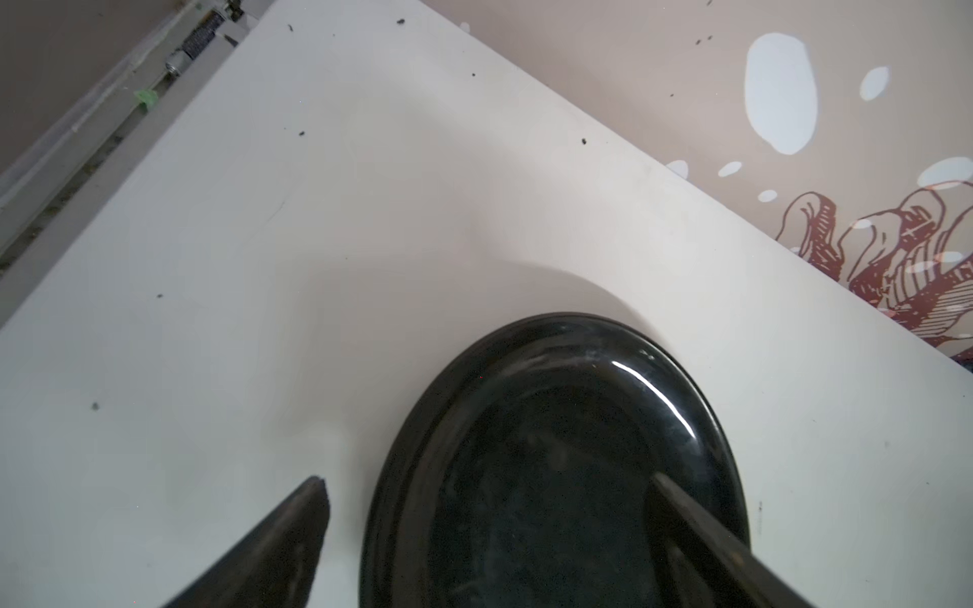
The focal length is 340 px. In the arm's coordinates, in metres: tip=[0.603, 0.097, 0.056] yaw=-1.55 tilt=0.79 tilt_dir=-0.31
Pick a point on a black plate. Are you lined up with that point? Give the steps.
Black plate: at (553, 462)
Where the gripper would land if it went straight down: (459, 476)
Offset right in the image: about 0.038 m
Offset up in the image: about 0.002 m
Image right, in the arm's axes = (cos(yaw), sin(yaw)) = (cos(-1.55), sin(-1.55)) = (0.021, -1.000)
Image up, in the arm's axes = (-sin(yaw), cos(yaw)) = (1.000, 0.021)
Move = offset right * image right + offset up * image up = 0.038 * (0.021, -1.000) + 0.002 * (1.000, 0.021) = (0.003, -0.038) m
Target = tip + move = (0.603, 0.097) + (0.003, -0.038) = (0.606, 0.059) m
Length of the move = sqrt(0.003^2 + (-0.038)^2) = 0.038 m
Lined up (within 0.02 m)? 0.038 >= 0.02, so no
